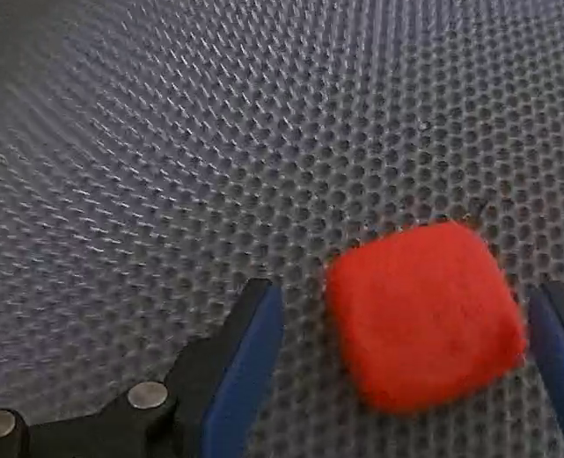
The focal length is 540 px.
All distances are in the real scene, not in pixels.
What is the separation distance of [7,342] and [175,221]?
0.227ft

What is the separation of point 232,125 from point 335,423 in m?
0.098

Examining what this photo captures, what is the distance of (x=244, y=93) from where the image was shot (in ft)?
0.592

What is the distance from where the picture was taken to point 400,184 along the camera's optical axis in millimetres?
160

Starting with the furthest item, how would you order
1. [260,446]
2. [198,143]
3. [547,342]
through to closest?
[198,143] > [260,446] > [547,342]

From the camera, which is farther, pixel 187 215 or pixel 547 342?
pixel 187 215

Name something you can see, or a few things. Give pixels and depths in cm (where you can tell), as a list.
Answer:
- grey honeycomb mat (414, 31): 18.5 cm
- red rounded case (423, 316)

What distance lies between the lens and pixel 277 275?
0.153 metres

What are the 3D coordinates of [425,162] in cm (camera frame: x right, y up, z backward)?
(4.5, 2.1, -16.5)

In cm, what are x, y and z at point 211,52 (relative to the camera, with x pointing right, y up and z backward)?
(-2.8, 6.3, -18.9)

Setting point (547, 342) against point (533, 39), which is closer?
point (547, 342)

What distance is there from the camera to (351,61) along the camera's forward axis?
0.182 meters

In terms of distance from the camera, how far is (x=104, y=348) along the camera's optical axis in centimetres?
15.0

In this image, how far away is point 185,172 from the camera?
0.557 ft

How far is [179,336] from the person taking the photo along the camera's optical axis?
15.0cm

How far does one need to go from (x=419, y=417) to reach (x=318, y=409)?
26mm

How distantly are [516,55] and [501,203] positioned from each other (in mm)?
63

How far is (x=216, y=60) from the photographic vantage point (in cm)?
18.8
